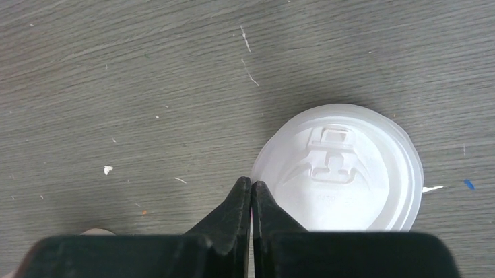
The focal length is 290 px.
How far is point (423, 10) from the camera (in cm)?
15.7
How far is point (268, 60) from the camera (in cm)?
18.3
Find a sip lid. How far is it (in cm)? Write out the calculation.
Pixel: (337, 166)
Edges: (253, 167), (421, 167)
Size in pixels = 421 - 253 = 168 px
Actual size ≈ 9.5 cm
Depth = focal length × actual size / size in pixels = 290 × 9.5 / 168 = 16.4 cm
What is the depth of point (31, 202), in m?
0.27
